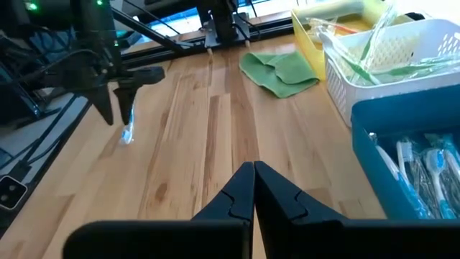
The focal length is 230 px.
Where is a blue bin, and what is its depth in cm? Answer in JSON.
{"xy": [420, 111], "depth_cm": 31.0}
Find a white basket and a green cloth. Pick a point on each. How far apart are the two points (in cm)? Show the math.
White basket: pixel (424, 39), depth ≈ 38.7 cm
Green cloth: pixel (280, 72), depth ≈ 49.2 cm
Offset in the image plane ≈ 22.3 cm
Depth offset = 49.2 - 38.7 = 10.5 cm
Distance = √(offset in the image plane² + depth offset²) = √(22.3² + 10.5²) = 24.6 cm
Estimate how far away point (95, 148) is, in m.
0.456
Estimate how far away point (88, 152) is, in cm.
45.1
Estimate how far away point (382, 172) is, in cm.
24.6
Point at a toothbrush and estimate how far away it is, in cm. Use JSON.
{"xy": [435, 162], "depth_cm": 27.6}
